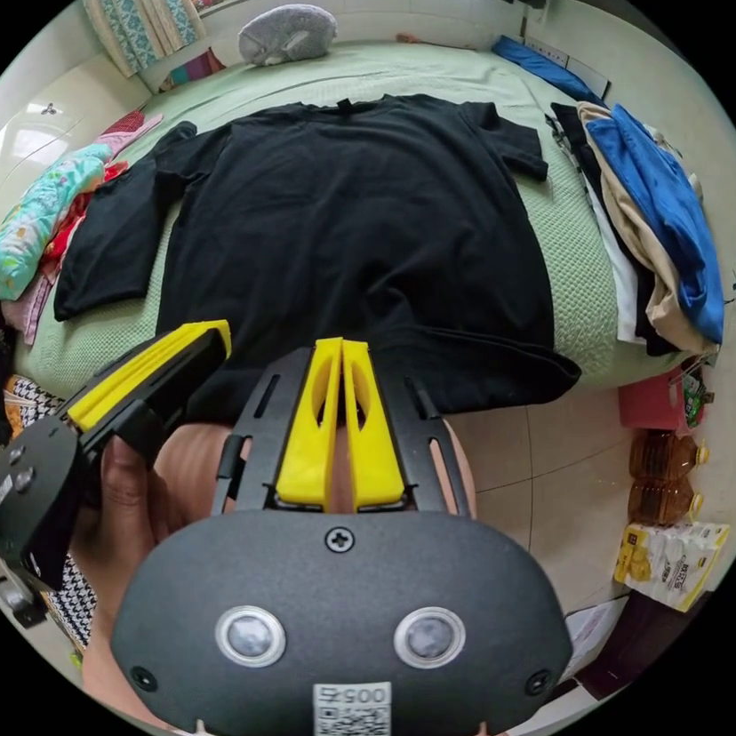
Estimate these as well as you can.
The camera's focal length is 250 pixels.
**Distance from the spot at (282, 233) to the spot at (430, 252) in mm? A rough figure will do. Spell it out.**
One hundred sixty-five millimetres

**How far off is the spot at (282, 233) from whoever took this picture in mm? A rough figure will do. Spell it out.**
Two hundred forty-five millimetres

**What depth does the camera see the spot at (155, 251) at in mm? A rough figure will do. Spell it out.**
Two hundred fifty-six millimetres

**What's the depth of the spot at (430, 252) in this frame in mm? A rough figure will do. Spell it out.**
Two hundred twenty millimetres

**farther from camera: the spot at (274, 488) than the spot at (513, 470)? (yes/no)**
No

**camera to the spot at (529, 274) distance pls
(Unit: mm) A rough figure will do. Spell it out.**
Two hundred fifteen millimetres

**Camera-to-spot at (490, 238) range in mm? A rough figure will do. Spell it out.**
Two hundred twenty-three millimetres

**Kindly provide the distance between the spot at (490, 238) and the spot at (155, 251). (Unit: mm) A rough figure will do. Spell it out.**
Four hundred forty-eight millimetres

